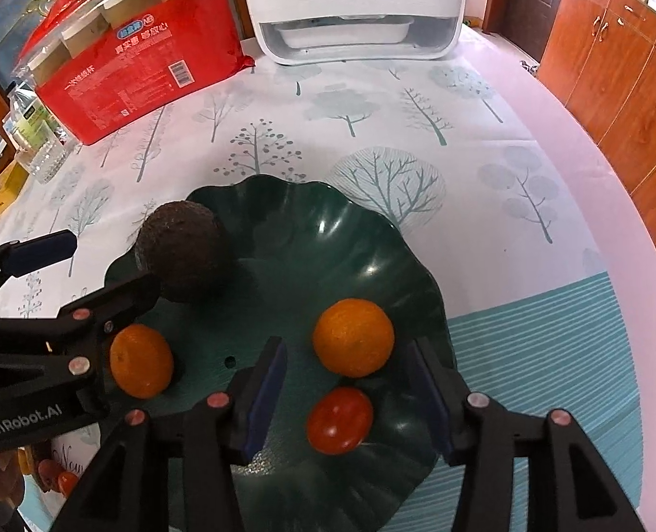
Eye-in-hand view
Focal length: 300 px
the dark green wavy bowl seen at (x=346, y=242) depth value = 178 mm.
measured distance the red tomato seen at (x=339, y=419) to the dark green wavy bowl seen at (x=346, y=242) = 101 mm.
the surface at (x=282, y=468) distance to camera = 135 mm.
